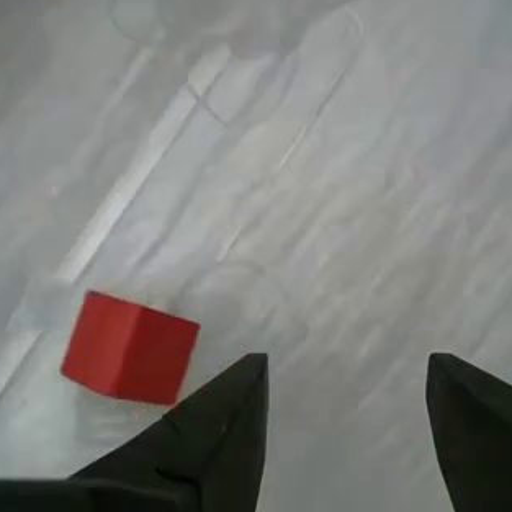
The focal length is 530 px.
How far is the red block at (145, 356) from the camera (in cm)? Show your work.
Real size ≈ 4.0 cm
Edge pixels: (74, 333), (185, 370)
Size in pixels = √((185 - 74)² + (370 - 333)²) = 117 px
Distance from the camera = focal length × real size / size in pixels = 530 × 4.0 / 117 = 18.1 cm
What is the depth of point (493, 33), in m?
0.217
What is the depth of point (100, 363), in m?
0.170
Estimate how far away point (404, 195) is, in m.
0.207
